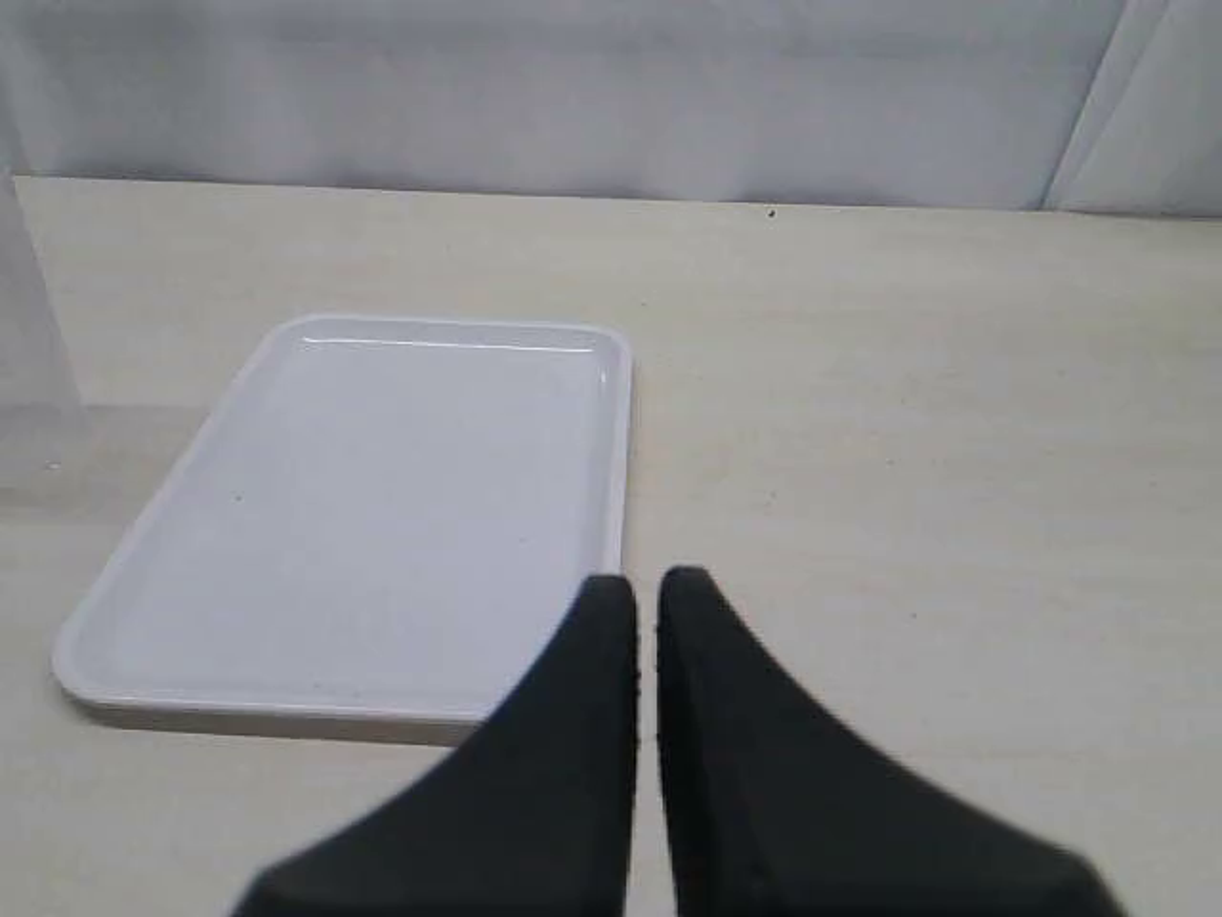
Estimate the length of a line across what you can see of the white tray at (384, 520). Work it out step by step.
Physical size: about 20.1 cm
Opposite edges: (146, 509), (619, 530)
Size in the image = sqrt((619 - 146)^2 + (530 - 509)^2) = 473 px
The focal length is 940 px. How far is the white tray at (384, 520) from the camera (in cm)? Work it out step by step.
Distance = focal length * physical size / size in the image = 940 * 20.1 / 473 = 39.9 cm
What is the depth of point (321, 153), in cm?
72.4
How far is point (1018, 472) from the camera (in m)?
0.460
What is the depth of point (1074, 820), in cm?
31.0
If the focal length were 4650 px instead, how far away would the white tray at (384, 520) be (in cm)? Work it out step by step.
Distance = focal length * physical size / size in the image = 4650 * 20.1 / 473 = 197.6 cm
